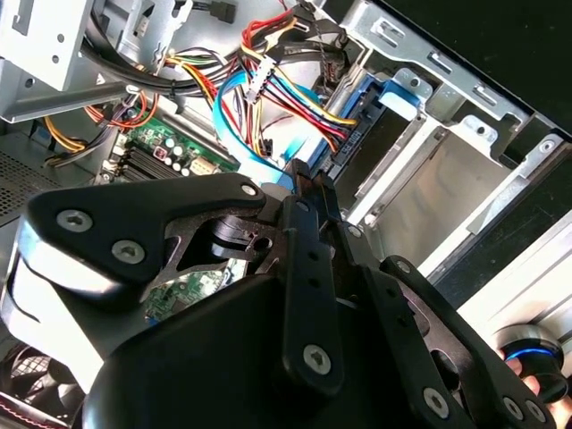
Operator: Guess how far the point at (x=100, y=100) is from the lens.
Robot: Around 25.9 cm.
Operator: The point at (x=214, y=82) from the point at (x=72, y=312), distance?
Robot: Around 22.9 cm.
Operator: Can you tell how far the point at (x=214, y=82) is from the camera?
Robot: Around 26.5 cm.
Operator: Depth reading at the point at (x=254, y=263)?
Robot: Around 11.9 cm.
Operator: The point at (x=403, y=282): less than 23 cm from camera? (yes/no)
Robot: Yes.
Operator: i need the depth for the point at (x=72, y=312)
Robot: Around 6.8 cm.
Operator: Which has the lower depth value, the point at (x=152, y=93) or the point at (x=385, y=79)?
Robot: The point at (x=385, y=79).
